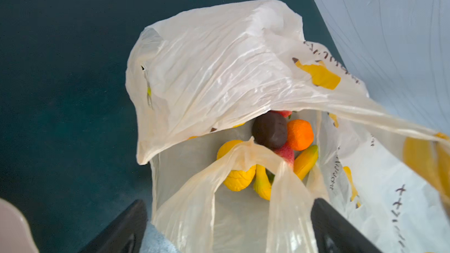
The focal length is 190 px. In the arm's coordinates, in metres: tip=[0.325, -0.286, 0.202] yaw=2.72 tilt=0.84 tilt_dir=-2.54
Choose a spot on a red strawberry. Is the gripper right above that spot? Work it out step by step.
Red strawberry: at (285, 151)
Spot straight below the gripper: (160, 176)
Offset right in the image ≈ 0.199 m
Offset up in the image ≈ 0.031 m
Image right, in the arm's axes = (cos(yaw), sin(yaw)) = (cos(2.72), sin(2.72)) = (-0.912, 0.409)
Image up, in the arm's axes = (-sin(yaw), cos(yaw)) = (-0.409, -0.912)
Move = offset right × image right + offset up × image up = 0.199 × (-0.912, 0.409) + 0.031 × (-0.409, -0.912) = (-0.194, 0.053) m
Goal = tip + move = (0.325, -0.286) + (-0.194, 0.053) = (0.131, -0.233) m
Distance to move = √((-0.194)² + 0.053²) = 0.201 m
Lined up (within 0.02 m)? 0.201 ≥ 0.02, so no
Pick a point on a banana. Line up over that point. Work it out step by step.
Banana: at (306, 160)
Spot straight below the gripper: (160, 176)
Offset right in the image ≈ 0.254 m
Offset up in the image ≈ 0.015 m
Image right, in the arm's axes = (cos(yaw), sin(yaw)) = (cos(2.72), sin(2.72)) = (-0.912, 0.409)
Image up, in the arm's axes = (-sin(yaw), cos(yaw)) = (-0.409, -0.912)
Move = offset right × image right + offset up × image up = 0.254 × (-0.912, 0.409) + 0.015 × (-0.409, -0.912) = (-0.238, 0.090) m
Goal = tip + move = (0.325, -0.286) + (-0.238, 0.090) = (0.087, -0.196) m
Distance to move = √((-0.238)² + 0.090²) = 0.254 m
Lined up before moving (within 0.02 m)? 0.254 ≥ 0.02, so no
